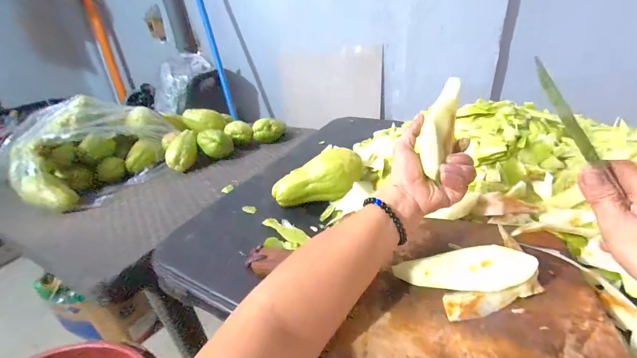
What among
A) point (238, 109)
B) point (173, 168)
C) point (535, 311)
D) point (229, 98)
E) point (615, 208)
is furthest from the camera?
point (238, 109)

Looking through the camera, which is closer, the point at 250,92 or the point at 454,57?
the point at 454,57

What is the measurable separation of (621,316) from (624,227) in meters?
0.152

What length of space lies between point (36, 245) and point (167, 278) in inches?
22.17

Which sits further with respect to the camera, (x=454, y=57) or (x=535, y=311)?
(x=454, y=57)

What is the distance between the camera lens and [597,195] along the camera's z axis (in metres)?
0.249

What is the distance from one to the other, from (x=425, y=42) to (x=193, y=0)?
4.360 ft

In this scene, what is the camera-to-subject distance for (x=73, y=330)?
40.59 inches

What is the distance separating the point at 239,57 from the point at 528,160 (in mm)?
1823

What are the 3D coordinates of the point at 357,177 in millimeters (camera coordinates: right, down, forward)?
(72, -3, 535)

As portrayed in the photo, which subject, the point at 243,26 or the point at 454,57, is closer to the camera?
the point at 454,57

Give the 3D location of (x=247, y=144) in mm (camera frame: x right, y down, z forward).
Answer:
(-220, -107, 886)

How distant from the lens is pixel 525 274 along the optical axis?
0.303 meters

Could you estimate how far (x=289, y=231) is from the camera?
0.468 metres

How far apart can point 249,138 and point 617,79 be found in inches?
63.36

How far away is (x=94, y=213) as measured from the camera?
0.704 metres

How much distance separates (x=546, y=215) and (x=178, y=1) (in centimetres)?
224.7

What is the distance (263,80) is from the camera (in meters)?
1.916

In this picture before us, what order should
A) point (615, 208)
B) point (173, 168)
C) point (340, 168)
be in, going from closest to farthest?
point (615, 208), point (340, 168), point (173, 168)

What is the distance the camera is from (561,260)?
344 millimetres

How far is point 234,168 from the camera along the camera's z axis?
2.766 feet

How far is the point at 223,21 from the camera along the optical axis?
5.779ft

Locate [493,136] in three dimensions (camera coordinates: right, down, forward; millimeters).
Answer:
(309, -75, 508)
